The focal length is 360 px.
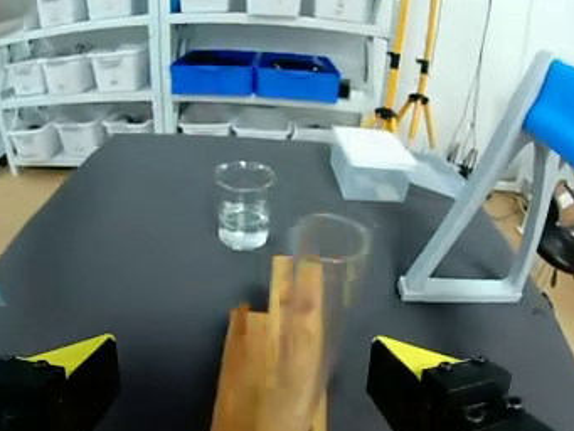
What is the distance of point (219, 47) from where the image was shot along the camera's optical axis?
2.078 meters

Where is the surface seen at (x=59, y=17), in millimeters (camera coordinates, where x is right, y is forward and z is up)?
(-1226, 1450, 1118)

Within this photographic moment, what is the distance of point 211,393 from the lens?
0.826 feet

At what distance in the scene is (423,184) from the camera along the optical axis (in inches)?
20.59

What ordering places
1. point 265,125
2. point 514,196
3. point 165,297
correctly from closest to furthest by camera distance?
point 165,297 → point 265,125 → point 514,196

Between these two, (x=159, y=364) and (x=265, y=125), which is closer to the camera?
(x=159, y=364)

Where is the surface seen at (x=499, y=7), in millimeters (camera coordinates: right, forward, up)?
(1553, 1868, 1445)

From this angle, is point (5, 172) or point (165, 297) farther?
point (5, 172)

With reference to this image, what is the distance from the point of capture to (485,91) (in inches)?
87.66

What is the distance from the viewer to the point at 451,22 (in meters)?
1.959

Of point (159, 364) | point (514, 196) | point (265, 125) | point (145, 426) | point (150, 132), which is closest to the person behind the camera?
point (145, 426)

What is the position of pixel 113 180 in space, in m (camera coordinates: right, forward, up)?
(-0.268, 0.504, 0.054)

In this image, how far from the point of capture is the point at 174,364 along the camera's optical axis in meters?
0.269

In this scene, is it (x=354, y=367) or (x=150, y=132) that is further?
(x=150, y=132)

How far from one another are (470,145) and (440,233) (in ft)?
8.371

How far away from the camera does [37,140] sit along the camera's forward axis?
1.759m

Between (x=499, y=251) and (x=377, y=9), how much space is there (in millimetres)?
1893

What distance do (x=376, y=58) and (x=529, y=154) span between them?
1460 millimetres

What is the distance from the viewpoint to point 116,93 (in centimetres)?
168.2

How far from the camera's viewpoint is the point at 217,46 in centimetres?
207.0

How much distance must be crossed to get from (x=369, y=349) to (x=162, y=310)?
0.197 metres

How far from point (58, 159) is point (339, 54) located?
1.934m

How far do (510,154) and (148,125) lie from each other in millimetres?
1890
